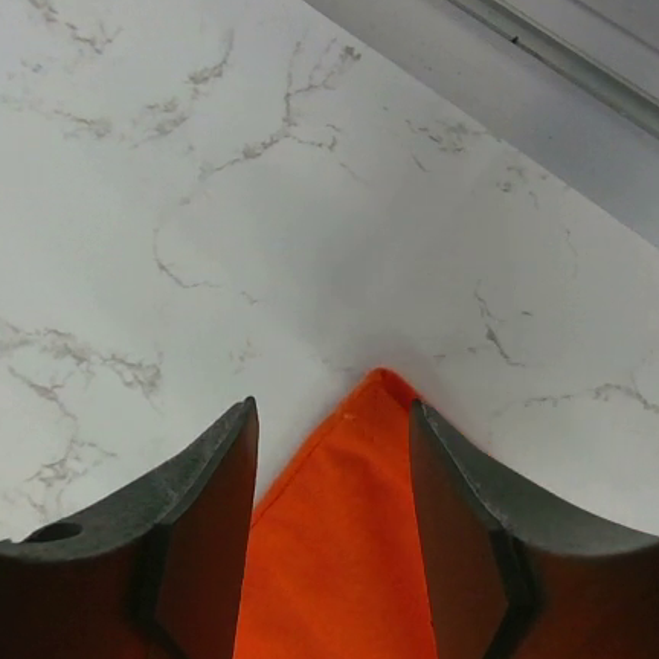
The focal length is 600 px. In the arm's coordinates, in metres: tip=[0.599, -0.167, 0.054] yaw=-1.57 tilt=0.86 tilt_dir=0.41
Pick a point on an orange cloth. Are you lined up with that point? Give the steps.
Orange cloth: at (333, 609)
Spot straight below the gripper: (364, 401)
Offset right in the image: about -0.012 m
Offset up in the image: about -0.067 m
Image right, in the arm's axes = (cos(yaw), sin(yaw)) = (cos(-1.57), sin(-1.57)) = (0.001, -1.000)
Image up, in the arm's axes = (-sin(yaw), cos(yaw)) = (1.000, 0.001)
Move = offset right * image right + offset up * image up = -0.012 * (0.001, -1.000) + (-0.067) * (1.000, 0.001) = (-0.067, 0.012) m
Goal = tip + move = (0.599, -0.167) + (-0.067, 0.012) = (0.532, -0.155) m
Distance to move = sqrt((-0.067)^2 + 0.012^2) = 0.068 m
Lined up (within 0.02 m)? 0.068 >= 0.02, so no
